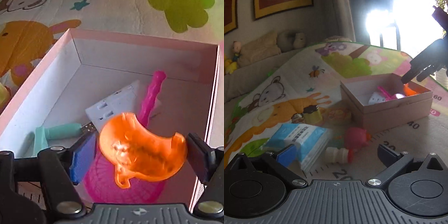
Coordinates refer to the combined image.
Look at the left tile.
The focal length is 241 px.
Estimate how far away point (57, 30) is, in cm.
43.4
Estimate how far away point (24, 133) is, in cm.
24.8
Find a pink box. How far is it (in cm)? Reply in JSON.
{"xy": [146, 45], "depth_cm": 28.5}
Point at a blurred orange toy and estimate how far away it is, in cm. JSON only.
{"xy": [141, 157], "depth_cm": 12.4}
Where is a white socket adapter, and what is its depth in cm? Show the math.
Position in the image: (116, 104)
Edges: (92, 122), (146, 91)
Size in the image = √((146 - 92)² + (122 - 91)²) = 62 px
Physical size ≈ 7.2 cm
Distance = focal length · physical size / size in the image = 241 · 7.2 / 62 = 28.0 cm
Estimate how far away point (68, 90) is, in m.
0.319
